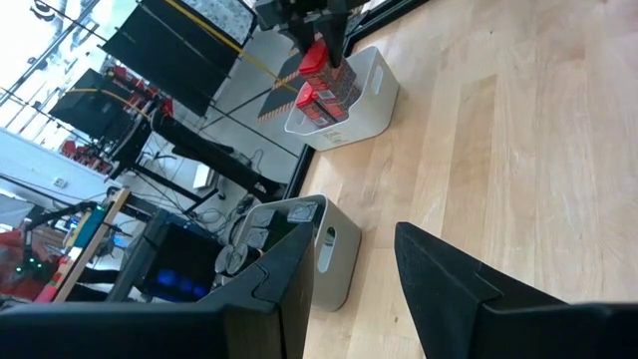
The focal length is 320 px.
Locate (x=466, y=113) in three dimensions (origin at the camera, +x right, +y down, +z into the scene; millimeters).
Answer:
(199, -96, 443)

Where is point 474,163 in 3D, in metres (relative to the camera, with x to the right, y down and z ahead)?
(0.187, -0.024, 0.395)

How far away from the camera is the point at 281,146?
108.26 inches

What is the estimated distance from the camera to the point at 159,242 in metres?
2.327

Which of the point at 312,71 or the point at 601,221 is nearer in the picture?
the point at 601,221

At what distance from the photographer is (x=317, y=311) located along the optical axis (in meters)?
0.438

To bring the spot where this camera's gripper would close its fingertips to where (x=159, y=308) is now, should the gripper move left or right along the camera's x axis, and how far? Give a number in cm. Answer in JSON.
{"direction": "left", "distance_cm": 2.8}

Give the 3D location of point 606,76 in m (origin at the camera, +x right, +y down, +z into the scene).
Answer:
(0.302, -0.113, 0.339)

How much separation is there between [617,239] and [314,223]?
0.957 feet

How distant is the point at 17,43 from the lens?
3.299 meters

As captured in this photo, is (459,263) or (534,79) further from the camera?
(534,79)

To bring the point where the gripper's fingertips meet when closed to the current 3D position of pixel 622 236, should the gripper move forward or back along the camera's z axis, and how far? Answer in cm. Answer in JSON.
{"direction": "forward", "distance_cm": 15.2}

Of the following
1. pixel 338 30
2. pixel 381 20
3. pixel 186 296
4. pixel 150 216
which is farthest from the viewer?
pixel 150 216

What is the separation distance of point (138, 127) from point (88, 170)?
1.458m

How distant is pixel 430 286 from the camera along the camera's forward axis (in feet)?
0.252

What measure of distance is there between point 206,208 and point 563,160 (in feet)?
10.423

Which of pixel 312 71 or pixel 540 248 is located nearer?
pixel 540 248

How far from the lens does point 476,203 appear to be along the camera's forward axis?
364 mm

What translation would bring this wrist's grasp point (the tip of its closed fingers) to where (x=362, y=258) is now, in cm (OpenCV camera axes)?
(4.4, 8.3, 32.4)

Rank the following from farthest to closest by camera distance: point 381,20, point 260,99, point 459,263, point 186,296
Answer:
1. point 260,99
2. point 186,296
3. point 381,20
4. point 459,263

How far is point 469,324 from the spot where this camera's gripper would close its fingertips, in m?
0.053

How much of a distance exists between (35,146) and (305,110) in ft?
12.901

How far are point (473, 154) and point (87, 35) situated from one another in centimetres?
462.8

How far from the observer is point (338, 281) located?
1.355 ft

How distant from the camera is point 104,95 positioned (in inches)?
113.91

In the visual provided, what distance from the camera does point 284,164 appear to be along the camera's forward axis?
254.7 cm

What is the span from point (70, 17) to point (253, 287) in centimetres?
484.9
